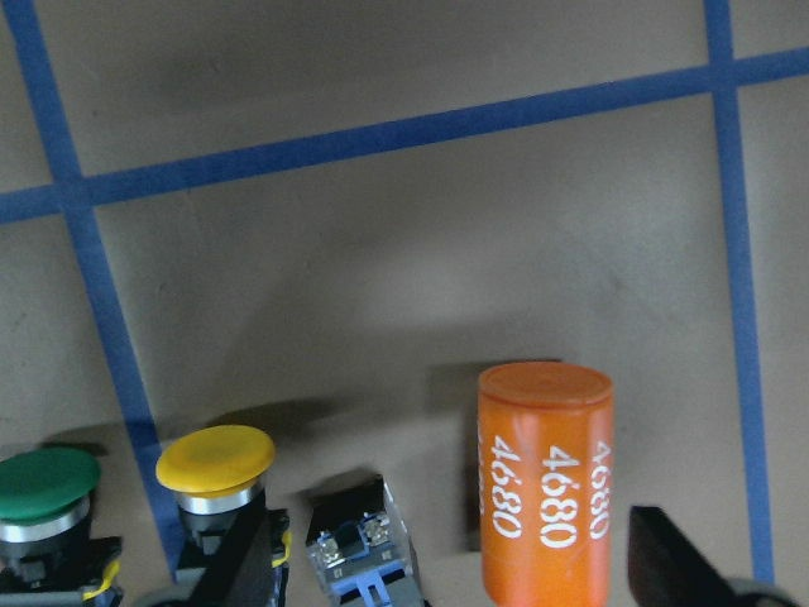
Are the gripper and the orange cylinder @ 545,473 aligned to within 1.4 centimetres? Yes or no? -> No
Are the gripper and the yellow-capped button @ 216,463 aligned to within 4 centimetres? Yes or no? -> No
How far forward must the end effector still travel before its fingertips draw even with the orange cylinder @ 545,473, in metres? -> 0.027 metres more.
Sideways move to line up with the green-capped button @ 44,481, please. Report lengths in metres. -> 0.132 metres to the left, approximately.
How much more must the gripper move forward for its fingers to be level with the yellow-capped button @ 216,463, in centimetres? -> 3.2 centimetres more.
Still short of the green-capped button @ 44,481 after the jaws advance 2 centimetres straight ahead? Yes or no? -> Yes
